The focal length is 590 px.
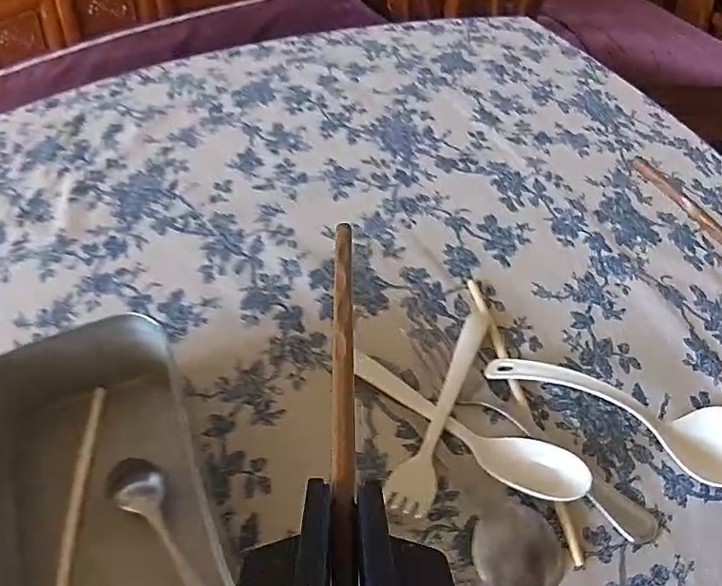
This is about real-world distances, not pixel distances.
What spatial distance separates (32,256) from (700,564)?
499mm

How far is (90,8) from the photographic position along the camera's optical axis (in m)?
1.10

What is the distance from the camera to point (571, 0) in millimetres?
1148

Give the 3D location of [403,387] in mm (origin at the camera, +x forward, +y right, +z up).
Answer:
(317, 23, -52)

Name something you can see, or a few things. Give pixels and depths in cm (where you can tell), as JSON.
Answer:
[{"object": "pale chopstick", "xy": [75, 501], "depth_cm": 26.9}, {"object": "metal spoon", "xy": [142, 495], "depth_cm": 27.4}, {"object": "brown wooden chopstick", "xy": [343, 353]}]

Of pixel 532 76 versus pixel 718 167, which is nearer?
pixel 718 167

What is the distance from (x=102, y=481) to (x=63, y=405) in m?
0.06

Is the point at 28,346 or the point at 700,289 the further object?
the point at 700,289

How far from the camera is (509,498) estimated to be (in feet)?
0.90

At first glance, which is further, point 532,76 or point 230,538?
point 532,76

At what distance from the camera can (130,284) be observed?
1.276ft

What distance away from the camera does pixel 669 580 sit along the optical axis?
9.32 inches

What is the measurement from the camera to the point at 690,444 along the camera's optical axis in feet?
0.94

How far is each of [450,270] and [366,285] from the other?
0.06m

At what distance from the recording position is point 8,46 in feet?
3.53

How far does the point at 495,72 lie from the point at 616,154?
190mm

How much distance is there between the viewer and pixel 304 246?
1.351ft

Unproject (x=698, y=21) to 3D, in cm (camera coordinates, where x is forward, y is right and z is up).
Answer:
(118.3, 84.6, 70.6)
